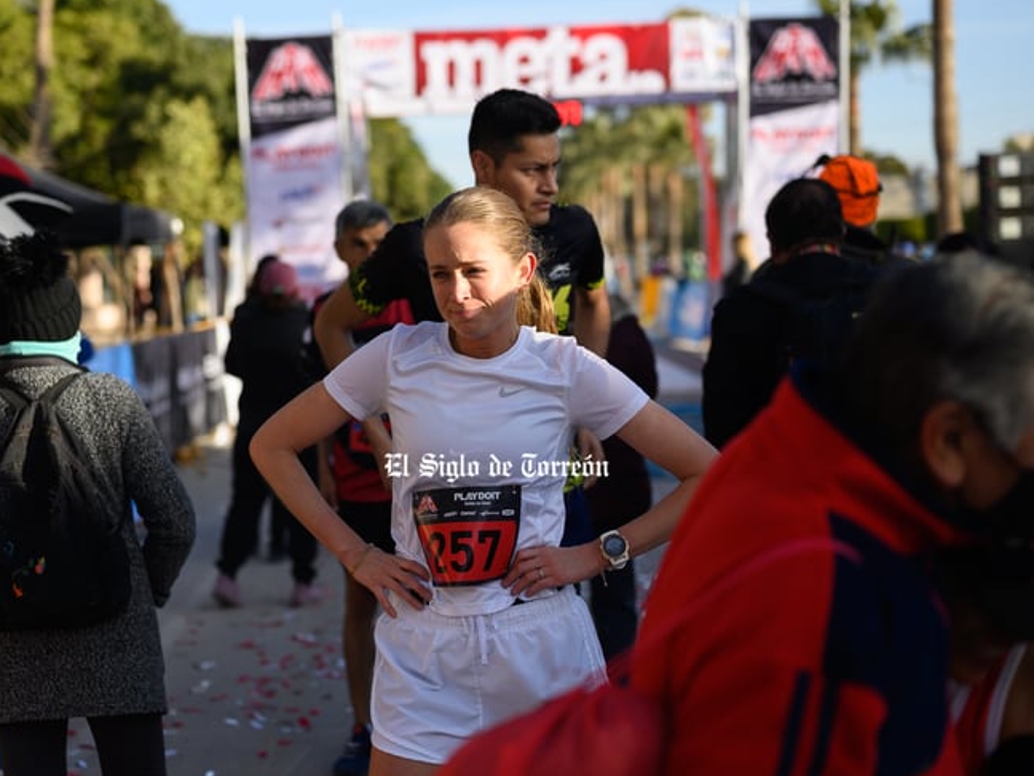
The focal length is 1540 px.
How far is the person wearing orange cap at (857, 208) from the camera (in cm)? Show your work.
Endpoints: (844, 154), (871, 262)
Actual size ≈ 39.4 cm
Apparent size = √((871 − 844)² + (262 − 154)²) = 111 px
Depth = focal length × actual size ÷ apparent size = 1540 × 39.4 ÷ 111 = 546.6 cm
